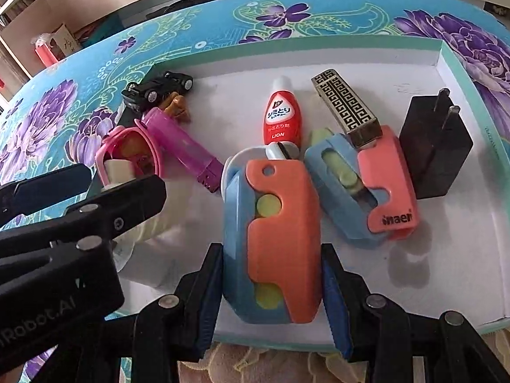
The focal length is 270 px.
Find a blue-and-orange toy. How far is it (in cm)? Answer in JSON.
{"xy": [271, 204], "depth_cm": 11.3}
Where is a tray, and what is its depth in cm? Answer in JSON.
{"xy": [469, 257], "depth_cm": 12.8}
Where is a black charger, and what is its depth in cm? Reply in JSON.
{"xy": [435, 140], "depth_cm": 11.7}
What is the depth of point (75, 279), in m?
0.050
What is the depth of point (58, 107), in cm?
32.4
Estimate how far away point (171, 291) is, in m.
0.157
